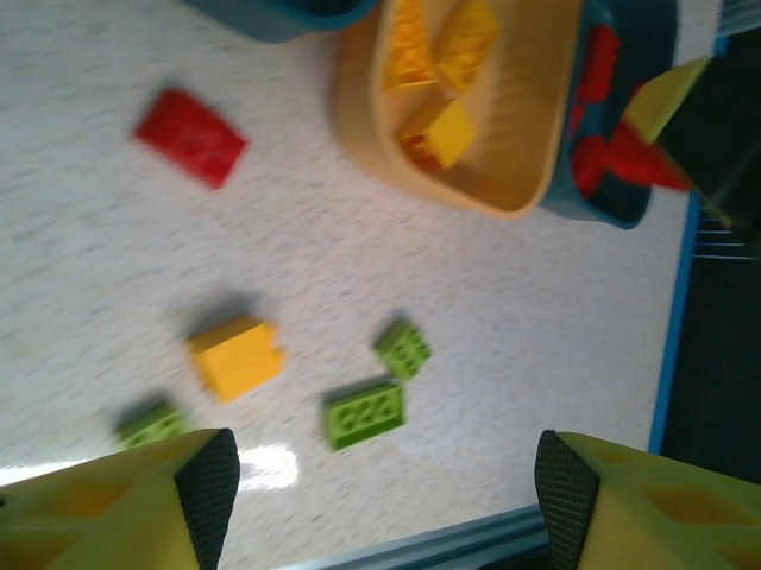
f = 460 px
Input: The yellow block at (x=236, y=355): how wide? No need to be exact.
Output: 4 cm
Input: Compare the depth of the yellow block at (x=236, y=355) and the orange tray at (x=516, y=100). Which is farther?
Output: the orange tray
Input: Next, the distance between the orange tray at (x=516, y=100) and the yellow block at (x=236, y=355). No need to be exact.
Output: 29 cm
